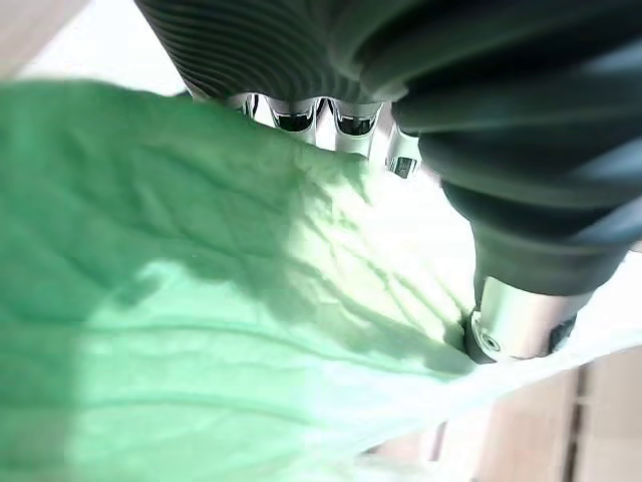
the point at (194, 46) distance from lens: 72 mm.
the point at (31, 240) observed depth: 114 mm.
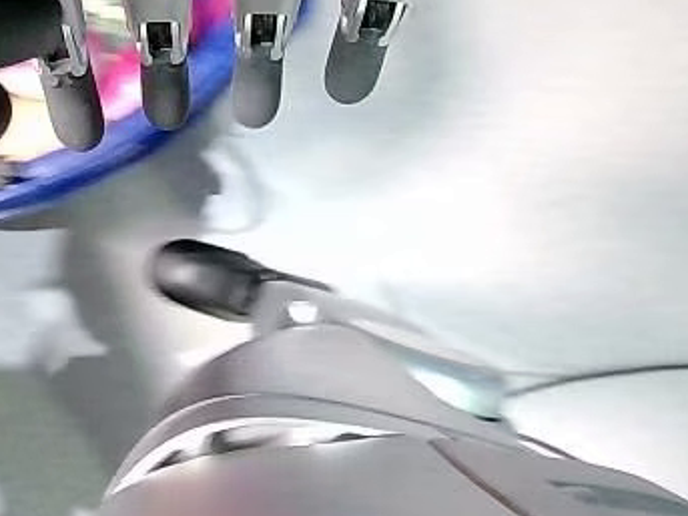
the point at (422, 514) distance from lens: 140 mm.
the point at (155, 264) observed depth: 565 mm.
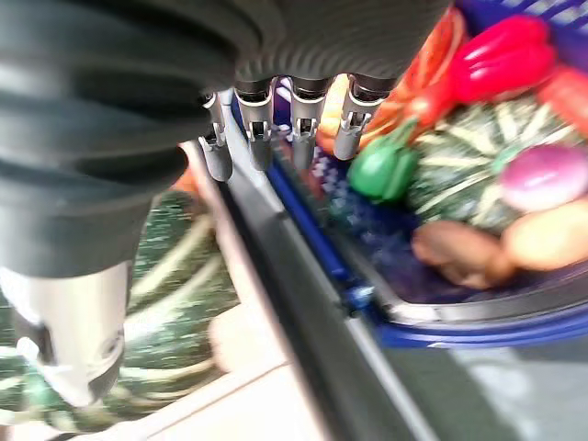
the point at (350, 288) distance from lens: 333 mm.
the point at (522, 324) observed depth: 226 mm.
